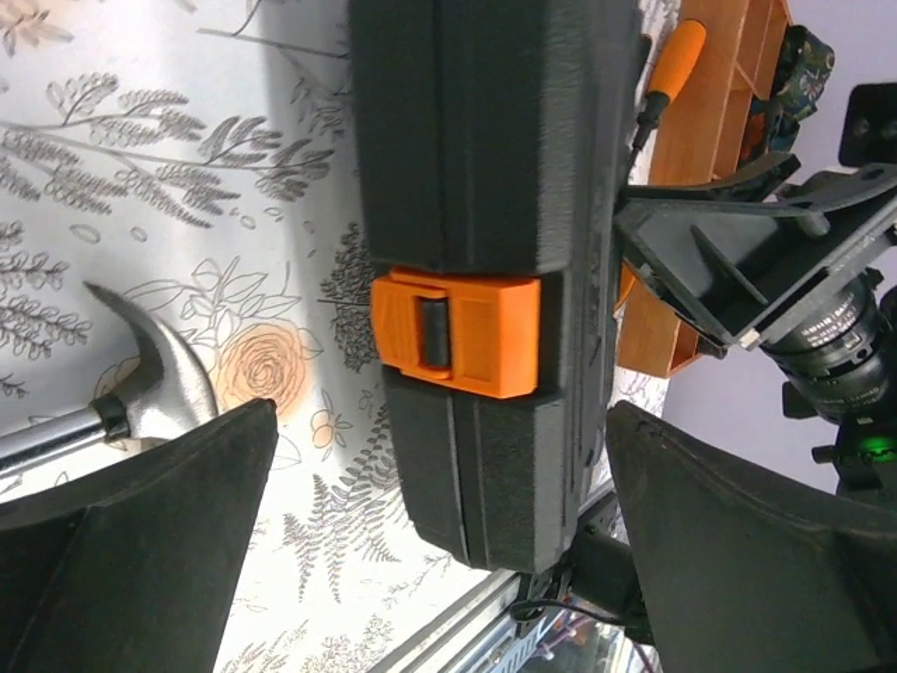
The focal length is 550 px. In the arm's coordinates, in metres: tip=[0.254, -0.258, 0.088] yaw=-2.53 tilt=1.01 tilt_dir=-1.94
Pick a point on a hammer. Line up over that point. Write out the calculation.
Hammer: at (166, 398)
Going straight down, the gripper lands at: (263, 346)
Offset right in the picture: about -0.043 m
Offset up in the picture: about 0.002 m
Picture right, in the arm's axes = (cos(yaw), sin(yaw)) = (cos(-2.53), sin(-2.53)) = (-0.819, -0.574)
Picture up, in the arm's axes = (-sin(yaw), cos(yaw)) = (0.574, -0.819)
Move = offset right * picture right + offset up * picture up = -0.043 * (-0.819, -0.574) + 0.002 * (0.574, -0.819) = (0.036, 0.023) m
Goal = tip + move = (0.254, -0.258) + (0.036, 0.023) = (0.290, -0.235) m
Distance to move = sqrt(0.036^2 + 0.023^2) = 0.043 m
Lined up already (within 0.02 m)? 0.043 >= 0.02, so no
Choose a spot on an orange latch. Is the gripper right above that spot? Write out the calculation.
Orange latch: at (463, 332)
Going straight down, the gripper lands at: (263, 346)
Offset right in the picture: about 0.022 m
Offset up in the picture: about 0.014 m
Picture right, in the arm's axes = (cos(yaw), sin(yaw)) = (cos(-2.53), sin(-2.53)) = (-0.819, -0.574)
Picture up, in the arm's axes = (-sin(yaw), cos(yaw)) = (0.574, -0.819)
Move = offset right * picture right + offset up * picture up = 0.022 * (-0.819, -0.574) + 0.014 * (0.574, -0.819) = (-0.010, -0.024) m
Goal = tip + move = (0.254, -0.258) + (-0.010, -0.024) = (0.244, -0.282) m
Distance to move = sqrt((-0.010)^2 + (-0.024)^2) = 0.026 m
Lined up (within 0.02 m)? 0.026 >= 0.02, so no
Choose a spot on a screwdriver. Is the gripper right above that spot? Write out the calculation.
Screwdriver: at (680, 52)
Going straight down, the gripper lands at: (263, 346)
Offset right in the picture: about 0.362 m
Offset up in the picture: about 0.123 m
Picture right, in the arm's axes = (cos(yaw), sin(yaw)) = (cos(-2.53), sin(-2.53)) = (-0.819, -0.574)
Picture up, in the arm's axes = (-sin(yaw), cos(yaw)) = (0.574, -0.819)
Move = offset right * picture right + offset up * picture up = 0.362 * (-0.819, -0.574) + 0.123 * (0.574, -0.819) = (-0.226, -0.309) m
Goal = tip + move = (0.254, -0.258) + (-0.226, -0.309) = (0.028, -0.567) m
Distance to move = sqrt((-0.226)^2 + (-0.309)^2) = 0.383 m
Lined up (within 0.02 m)? 0.383 >= 0.02, so no
